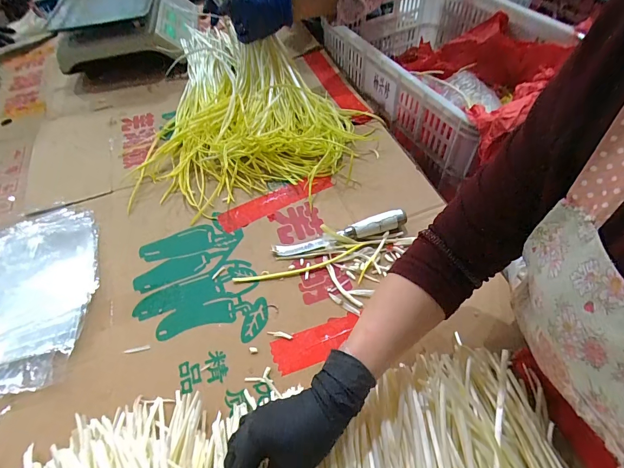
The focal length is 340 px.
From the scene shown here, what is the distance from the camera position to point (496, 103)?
878 millimetres

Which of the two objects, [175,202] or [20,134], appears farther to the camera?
[20,134]

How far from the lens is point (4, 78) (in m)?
0.91

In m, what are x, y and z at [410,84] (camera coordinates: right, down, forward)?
(0.195, -0.297, 0.680)

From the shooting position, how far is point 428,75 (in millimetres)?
907

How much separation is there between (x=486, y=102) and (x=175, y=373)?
91.8 centimetres

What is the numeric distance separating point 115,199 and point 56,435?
1.208 feet

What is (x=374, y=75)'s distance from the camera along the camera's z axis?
793 millimetres

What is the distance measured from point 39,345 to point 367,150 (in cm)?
57.9

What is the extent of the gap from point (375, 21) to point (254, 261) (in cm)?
84.4

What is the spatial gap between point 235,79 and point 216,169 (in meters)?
0.23

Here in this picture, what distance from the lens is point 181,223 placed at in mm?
574

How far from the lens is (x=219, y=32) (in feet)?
2.77

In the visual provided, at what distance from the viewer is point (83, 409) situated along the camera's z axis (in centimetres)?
39.9

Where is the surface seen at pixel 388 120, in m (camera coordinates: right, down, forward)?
(0.183, -0.272, 0.818)

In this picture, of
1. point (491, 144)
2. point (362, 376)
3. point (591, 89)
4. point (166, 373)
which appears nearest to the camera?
point (591, 89)

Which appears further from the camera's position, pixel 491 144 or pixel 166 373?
pixel 491 144

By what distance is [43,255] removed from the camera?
1.727 feet

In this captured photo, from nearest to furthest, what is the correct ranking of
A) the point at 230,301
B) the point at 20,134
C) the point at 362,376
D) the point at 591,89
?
the point at 591,89 → the point at 362,376 → the point at 230,301 → the point at 20,134

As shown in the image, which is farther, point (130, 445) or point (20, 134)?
point (20, 134)

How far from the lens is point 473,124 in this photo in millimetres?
571

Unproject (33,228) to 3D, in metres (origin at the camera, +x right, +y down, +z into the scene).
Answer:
(-0.446, -0.009, 0.548)

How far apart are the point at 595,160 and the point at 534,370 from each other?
28.9 cm
